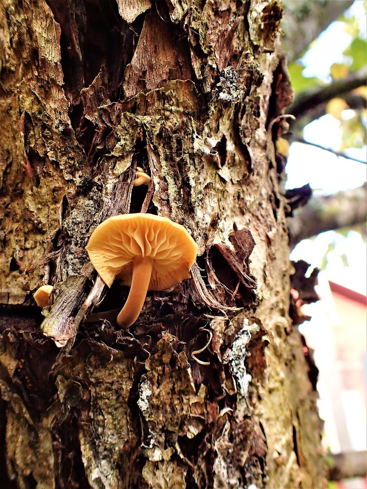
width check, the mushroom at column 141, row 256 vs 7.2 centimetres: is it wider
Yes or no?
No.
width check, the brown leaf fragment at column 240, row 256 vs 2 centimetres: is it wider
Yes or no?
No.
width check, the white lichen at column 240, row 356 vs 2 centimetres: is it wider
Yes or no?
No.
